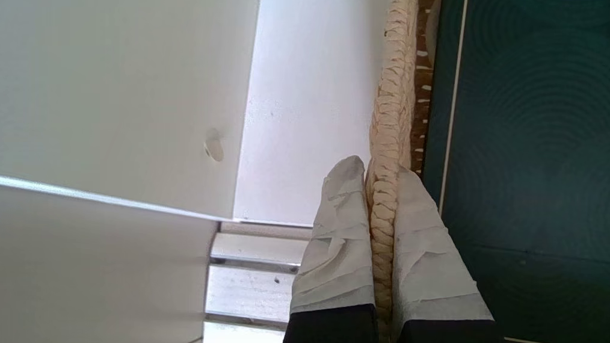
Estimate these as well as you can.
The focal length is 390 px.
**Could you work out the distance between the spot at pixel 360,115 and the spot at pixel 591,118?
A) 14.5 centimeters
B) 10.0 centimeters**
A

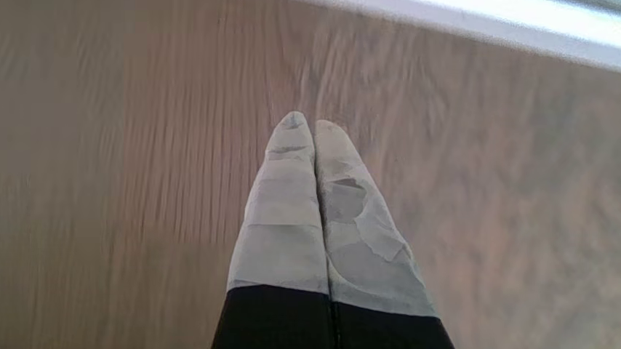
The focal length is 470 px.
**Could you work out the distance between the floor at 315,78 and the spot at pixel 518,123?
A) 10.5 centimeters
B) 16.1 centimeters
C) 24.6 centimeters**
B

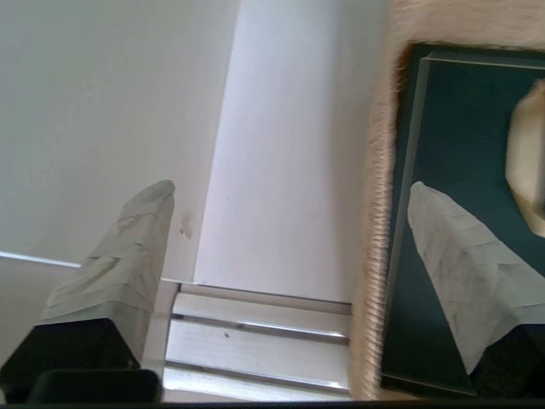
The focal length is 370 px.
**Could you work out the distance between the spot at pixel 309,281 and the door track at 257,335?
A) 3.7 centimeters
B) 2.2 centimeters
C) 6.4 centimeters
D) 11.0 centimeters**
C

